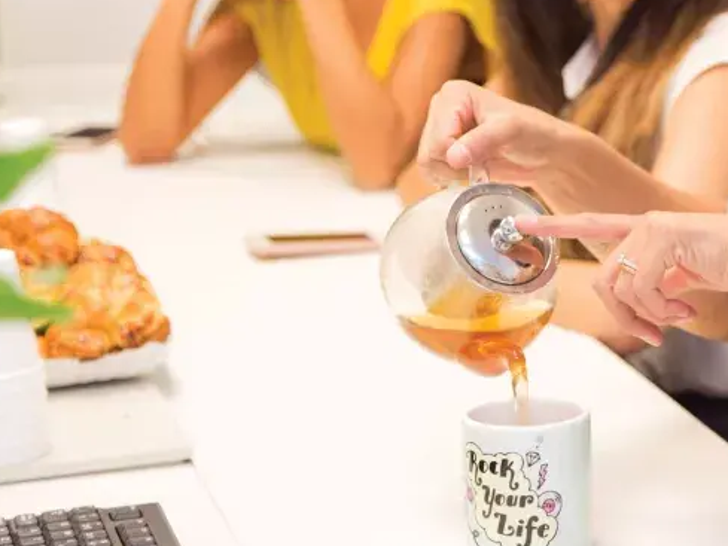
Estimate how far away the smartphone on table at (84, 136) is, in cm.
269.1
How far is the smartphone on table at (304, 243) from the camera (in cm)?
195.2
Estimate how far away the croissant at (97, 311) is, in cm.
141.4
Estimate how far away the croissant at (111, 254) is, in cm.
151.0
